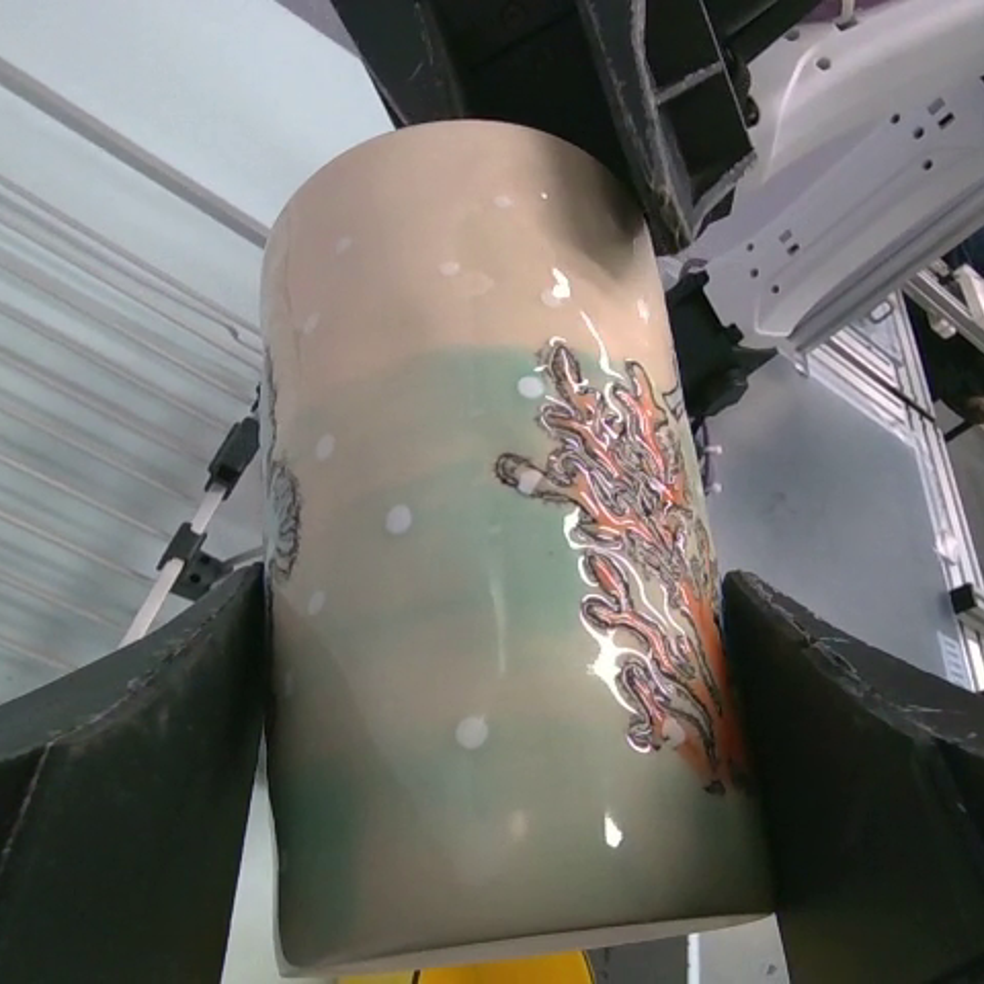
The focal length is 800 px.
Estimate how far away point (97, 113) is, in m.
0.513
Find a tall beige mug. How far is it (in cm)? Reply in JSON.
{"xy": [509, 769], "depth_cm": 9.9}
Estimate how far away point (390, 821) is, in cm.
9.9
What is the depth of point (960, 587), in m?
0.859
